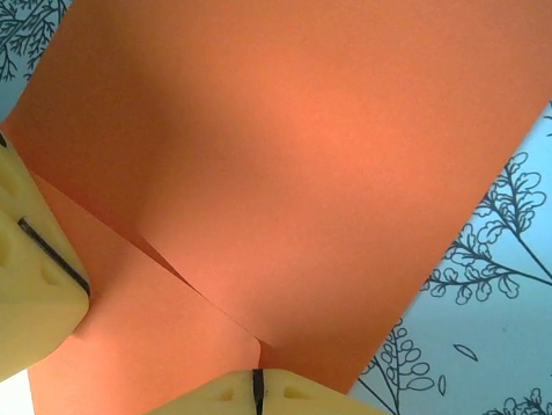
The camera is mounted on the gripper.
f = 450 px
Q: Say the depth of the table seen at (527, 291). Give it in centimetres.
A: 8.8
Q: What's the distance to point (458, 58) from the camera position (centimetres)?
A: 9.1
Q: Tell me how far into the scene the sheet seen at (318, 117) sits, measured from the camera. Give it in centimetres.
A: 9.4
